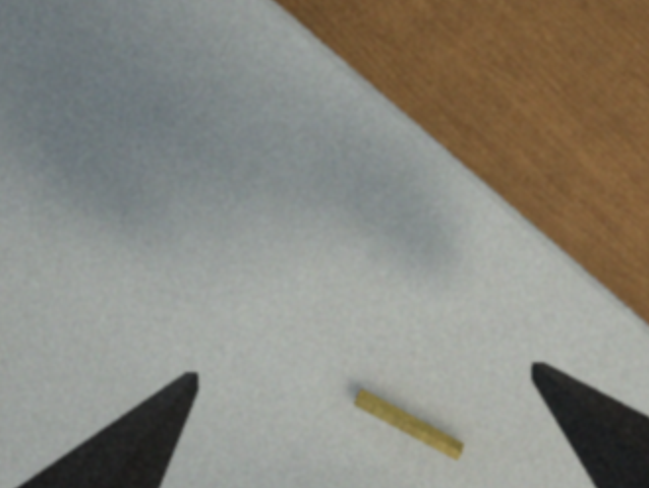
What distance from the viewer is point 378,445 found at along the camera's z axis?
17.5 cm

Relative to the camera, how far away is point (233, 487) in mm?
192

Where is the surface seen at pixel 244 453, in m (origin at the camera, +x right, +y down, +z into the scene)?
(-0.028, 0.075, 0.188)

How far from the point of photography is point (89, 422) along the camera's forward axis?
20.1 cm

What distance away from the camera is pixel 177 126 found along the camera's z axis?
0.552ft

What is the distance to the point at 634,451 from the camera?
80 mm

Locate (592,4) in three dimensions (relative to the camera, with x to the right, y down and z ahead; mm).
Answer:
(354, -314, 666)

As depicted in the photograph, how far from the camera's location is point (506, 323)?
15.7 centimetres

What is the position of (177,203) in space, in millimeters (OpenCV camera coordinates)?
(-48, -13, 174)

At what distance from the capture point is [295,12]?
0.757m

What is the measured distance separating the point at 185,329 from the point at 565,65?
2.249ft

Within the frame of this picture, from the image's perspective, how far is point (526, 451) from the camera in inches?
6.45

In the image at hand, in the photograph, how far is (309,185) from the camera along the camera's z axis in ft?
0.533
